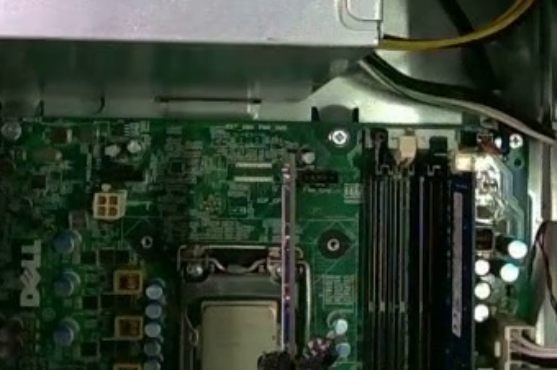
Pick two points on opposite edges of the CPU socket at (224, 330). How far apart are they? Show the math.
Physical span ~ 3.8 cm
Endpoints: (183, 331), (280, 329)
Apparent span = sqrt((280 - 183)**2 + (331 - 329)**2) = 97 px
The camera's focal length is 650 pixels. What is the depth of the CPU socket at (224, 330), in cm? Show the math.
Distance = focal length * physical span / apparent span = 650 * 3.8 / 97 = 25.5 cm
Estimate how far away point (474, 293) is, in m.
0.24
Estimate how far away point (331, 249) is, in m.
0.26
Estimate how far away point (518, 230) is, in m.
0.27
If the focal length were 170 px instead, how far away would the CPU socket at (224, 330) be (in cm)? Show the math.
Distance = focal length * physical span / apparent span = 170 * 3.8 / 97 = 6.7 cm
